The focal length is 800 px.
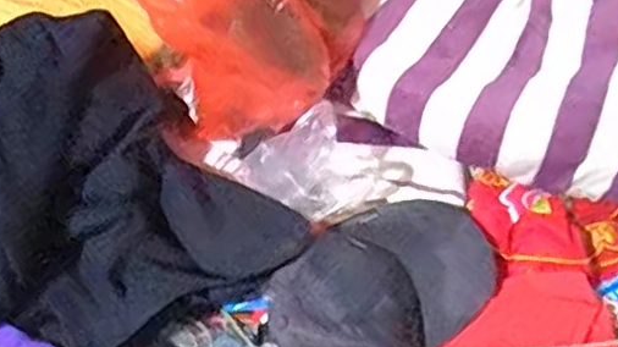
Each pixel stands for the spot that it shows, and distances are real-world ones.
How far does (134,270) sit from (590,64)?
522mm

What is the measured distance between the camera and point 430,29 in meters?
0.92

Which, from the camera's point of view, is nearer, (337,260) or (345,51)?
(337,260)

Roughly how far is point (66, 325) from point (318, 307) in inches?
10.19

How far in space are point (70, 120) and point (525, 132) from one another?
459 millimetres

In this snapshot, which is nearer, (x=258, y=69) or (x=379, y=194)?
(x=258, y=69)

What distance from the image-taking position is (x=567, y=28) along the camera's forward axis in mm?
886

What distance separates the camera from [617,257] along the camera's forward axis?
886 mm

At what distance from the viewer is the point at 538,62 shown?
874 millimetres

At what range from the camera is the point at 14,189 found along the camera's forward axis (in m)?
0.78

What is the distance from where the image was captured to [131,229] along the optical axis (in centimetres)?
83.0

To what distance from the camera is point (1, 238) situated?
78.4 centimetres

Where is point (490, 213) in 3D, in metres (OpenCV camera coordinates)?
(0.203, 0.044, 0.906)

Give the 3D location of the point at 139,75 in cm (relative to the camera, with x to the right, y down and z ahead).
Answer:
(-17.1, -10.0, 81.2)

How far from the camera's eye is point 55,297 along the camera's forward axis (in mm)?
807

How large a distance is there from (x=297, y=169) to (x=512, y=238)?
0.25 m

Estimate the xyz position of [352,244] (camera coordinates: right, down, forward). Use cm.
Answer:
(4.3, 7.1, 79.7)

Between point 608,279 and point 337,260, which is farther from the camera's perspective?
point 608,279

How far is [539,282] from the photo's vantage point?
2.790ft

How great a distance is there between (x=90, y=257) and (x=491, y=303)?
421 millimetres

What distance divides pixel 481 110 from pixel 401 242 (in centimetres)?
16.1
